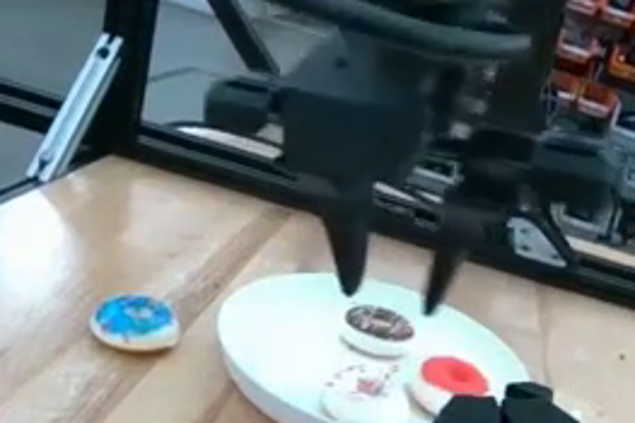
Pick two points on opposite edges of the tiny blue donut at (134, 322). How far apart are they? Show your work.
True span ≈ 4.7 cm
Opposite edges: (90, 323), (177, 323)
Apparent span = 177 − 90 = 87 px
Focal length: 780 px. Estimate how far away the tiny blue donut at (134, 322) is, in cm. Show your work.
Distance from the camera = focal length × true span ÷ apparent span = 780 × 4.7 ÷ 87 = 42.1 cm
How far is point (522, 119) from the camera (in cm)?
34.1
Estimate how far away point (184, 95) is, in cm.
334.1
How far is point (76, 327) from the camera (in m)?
0.44
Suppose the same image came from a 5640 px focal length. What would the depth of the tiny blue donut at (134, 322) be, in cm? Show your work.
Distance from the camera = focal length × true span ÷ apparent span = 5640 × 4.7 ÷ 87 = 304.7 cm
